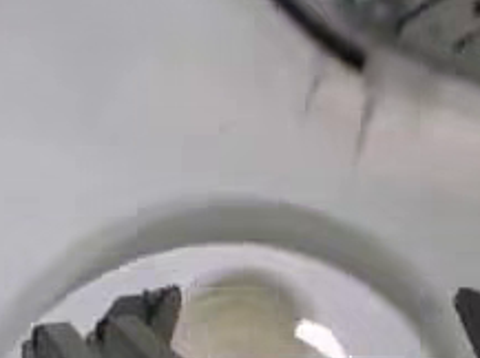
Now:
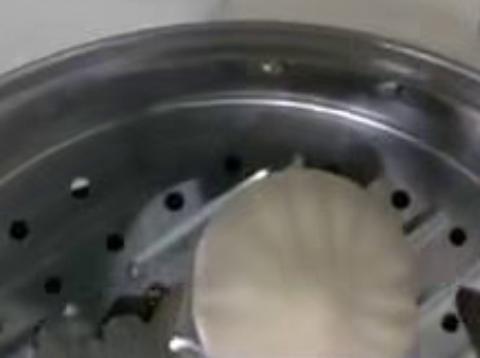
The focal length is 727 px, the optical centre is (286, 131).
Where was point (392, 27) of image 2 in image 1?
out of view
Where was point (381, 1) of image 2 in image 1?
out of view
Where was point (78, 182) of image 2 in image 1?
out of view
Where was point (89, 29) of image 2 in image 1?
out of view
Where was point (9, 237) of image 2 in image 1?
out of view
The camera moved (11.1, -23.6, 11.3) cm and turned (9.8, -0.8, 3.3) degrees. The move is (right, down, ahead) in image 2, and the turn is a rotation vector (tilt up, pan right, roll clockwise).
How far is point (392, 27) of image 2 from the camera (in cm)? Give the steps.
In image 1: out of view, so can't triangulate
Depth by eye ≈ 21.7 cm
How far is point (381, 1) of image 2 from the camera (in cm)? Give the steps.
In image 1: out of view, so can't triangulate
Depth by eye ≈ 22.0 cm
